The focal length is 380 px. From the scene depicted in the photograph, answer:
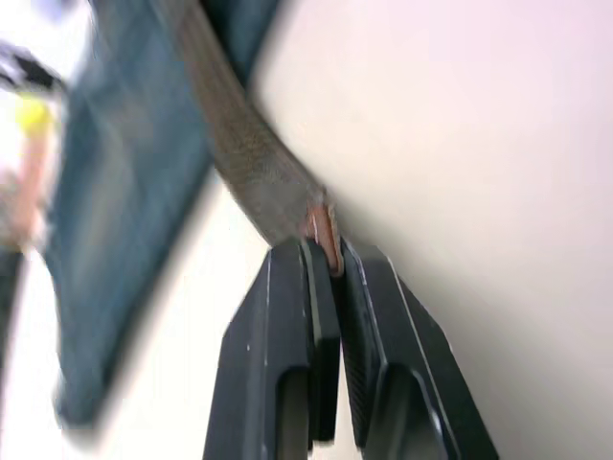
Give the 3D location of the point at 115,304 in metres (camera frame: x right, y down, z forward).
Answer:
(-0.122, 0.048, 0.240)

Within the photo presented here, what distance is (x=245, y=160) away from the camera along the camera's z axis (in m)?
0.158

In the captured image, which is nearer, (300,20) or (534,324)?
(534,324)

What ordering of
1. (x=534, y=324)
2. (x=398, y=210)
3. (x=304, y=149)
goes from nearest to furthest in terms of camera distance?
(x=534, y=324) < (x=398, y=210) < (x=304, y=149)

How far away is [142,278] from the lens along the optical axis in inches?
8.88

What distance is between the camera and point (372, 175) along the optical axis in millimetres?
122

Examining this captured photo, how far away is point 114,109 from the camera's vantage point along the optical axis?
30.3 cm

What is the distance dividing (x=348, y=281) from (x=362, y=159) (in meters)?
0.062

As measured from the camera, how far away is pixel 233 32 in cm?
19.8

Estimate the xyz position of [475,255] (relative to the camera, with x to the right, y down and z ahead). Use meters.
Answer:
(0.043, 0.007, 0.095)

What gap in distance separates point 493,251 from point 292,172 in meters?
0.075

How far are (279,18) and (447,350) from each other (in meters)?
0.181

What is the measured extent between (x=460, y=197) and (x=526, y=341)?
0.127 feet

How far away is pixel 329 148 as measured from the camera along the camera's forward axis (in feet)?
0.450

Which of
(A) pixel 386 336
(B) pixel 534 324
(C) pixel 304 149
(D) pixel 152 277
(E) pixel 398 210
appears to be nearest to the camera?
(A) pixel 386 336

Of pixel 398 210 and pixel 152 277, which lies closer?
pixel 398 210

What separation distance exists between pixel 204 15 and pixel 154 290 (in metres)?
0.159

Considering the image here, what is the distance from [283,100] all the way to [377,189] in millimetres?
73

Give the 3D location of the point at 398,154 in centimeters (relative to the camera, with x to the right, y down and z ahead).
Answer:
(2.9, -2.3, 11.7)

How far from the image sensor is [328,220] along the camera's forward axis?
9.7 cm

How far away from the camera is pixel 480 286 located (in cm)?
9.2

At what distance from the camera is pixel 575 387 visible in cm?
7.7

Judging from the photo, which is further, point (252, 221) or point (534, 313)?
point (252, 221)
